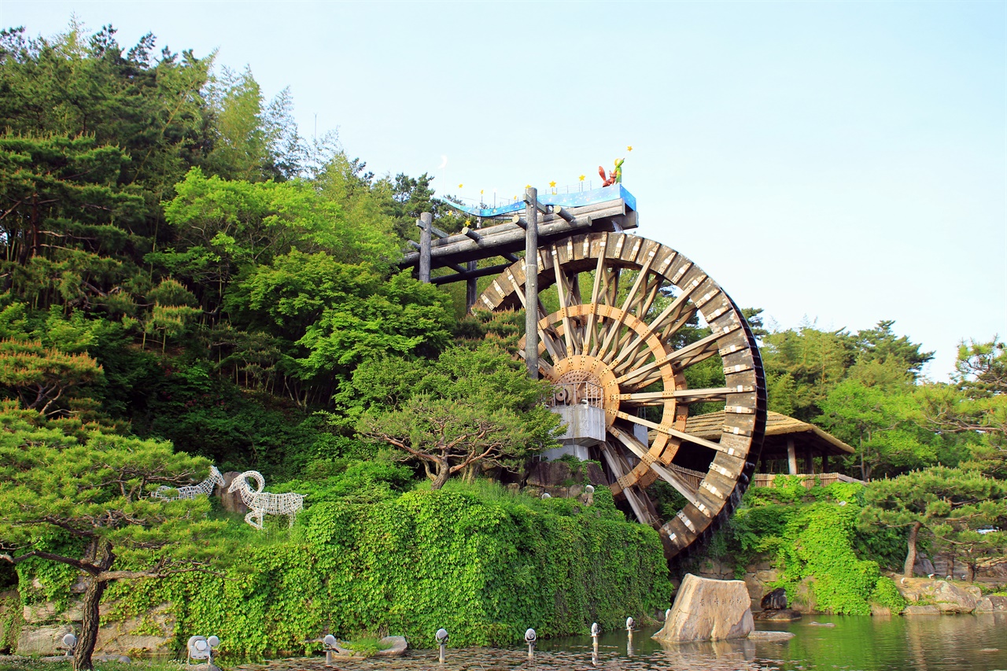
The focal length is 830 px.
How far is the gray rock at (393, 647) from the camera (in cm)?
1044.5
